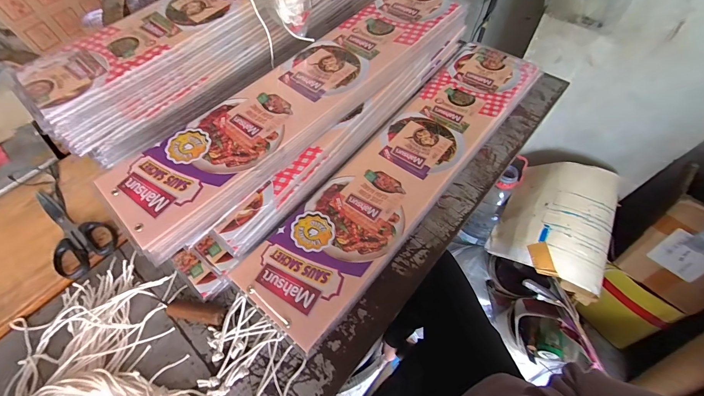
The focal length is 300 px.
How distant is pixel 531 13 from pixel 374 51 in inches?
24.18

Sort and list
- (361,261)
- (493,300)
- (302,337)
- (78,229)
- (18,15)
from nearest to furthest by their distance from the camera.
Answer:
1. (302,337)
2. (361,261)
3. (78,229)
4. (18,15)
5. (493,300)

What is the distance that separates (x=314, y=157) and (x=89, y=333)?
1.106ft

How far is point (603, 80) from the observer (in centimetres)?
65.8

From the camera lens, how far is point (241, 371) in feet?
1.079

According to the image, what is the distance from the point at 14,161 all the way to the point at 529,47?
1.146m

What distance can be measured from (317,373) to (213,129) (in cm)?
31.6

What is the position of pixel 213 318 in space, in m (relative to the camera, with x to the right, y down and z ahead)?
(-0.162, 0.141, 0.351)

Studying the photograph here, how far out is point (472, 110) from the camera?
481 mm

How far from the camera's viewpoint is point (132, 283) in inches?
15.43

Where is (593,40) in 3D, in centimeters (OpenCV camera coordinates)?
(51.4, -33.6, 64.0)

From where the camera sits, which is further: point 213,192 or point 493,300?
point 493,300

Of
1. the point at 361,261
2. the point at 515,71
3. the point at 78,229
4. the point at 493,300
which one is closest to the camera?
the point at 361,261

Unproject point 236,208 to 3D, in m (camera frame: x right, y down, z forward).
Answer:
(-0.137, 0.013, 0.356)

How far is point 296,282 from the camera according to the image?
0.335 metres

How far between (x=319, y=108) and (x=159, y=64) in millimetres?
219

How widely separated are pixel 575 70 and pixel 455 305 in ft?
2.038

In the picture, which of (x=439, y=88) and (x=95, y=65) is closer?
(x=95, y=65)

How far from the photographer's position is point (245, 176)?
34.3cm

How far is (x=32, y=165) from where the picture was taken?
0.506 metres

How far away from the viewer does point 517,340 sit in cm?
88.0

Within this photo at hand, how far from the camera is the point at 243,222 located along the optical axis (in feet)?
1.146

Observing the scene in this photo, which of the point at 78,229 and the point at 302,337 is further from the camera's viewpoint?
the point at 78,229
